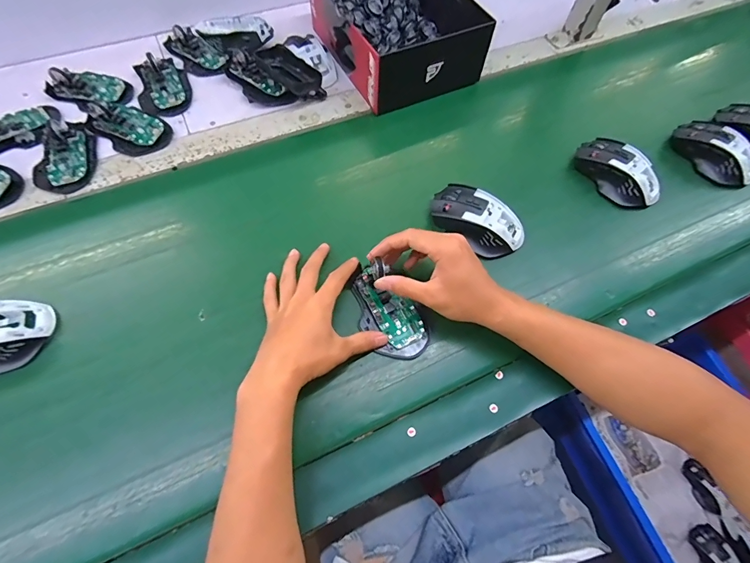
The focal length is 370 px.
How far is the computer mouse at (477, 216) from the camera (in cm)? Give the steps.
Endpoints: (437, 193), (519, 248)
Actual size ≈ 11.9 cm
Size in the image = √((519 - 437)² + (248 - 193)²) = 99 px
Depth = focal length × actual size / size in the image = 370 × 11.9 / 99 = 44.5 cm
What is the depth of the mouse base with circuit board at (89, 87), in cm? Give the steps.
Endpoints: (45, 82), (133, 93)
Actual size ≈ 12.7 cm
Size in the image = √((133 - 45)² + (93 - 82)²) = 89 px
Depth = focal length × actual size / size in the image = 370 × 12.7 / 89 = 52.8 cm
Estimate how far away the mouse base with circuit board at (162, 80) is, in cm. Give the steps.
Endpoints: (162, 57), (163, 116)
Actual size ≈ 8.5 cm
Size in the image = √((163 - 162)² + (116 - 57)²) = 59 px
Depth = focal length × actual size / size in the image = 370 × 8.5 / 59 = 53.3 cm
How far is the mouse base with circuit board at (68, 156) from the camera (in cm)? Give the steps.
Endpoints: (62, 120), (62, 194)
Actual size ≈ 9.6 cm
Size in the image = 194 - 120 = 74 px
Depth = focal length × actual size / size in the image = 370 × 9.6 / 74 = 48.0 cm
